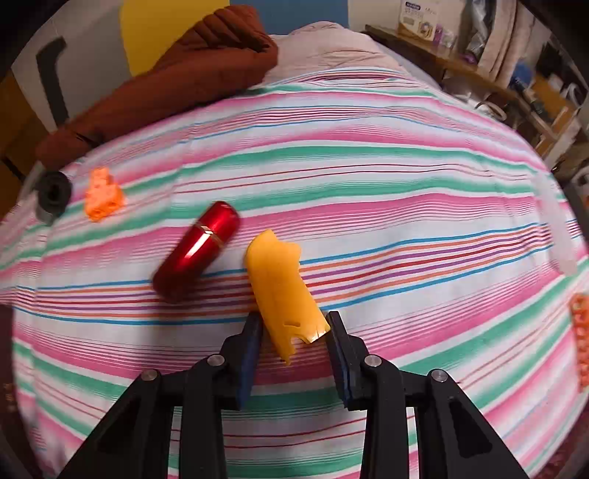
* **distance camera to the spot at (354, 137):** 18.6 centimeters
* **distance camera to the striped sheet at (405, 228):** 14.7 centimeters
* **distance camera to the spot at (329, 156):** 17.6 centimeters
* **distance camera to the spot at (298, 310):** 10.4 centimeters
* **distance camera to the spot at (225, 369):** 7.1 centimeters
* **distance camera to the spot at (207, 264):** 12.9 centimeters
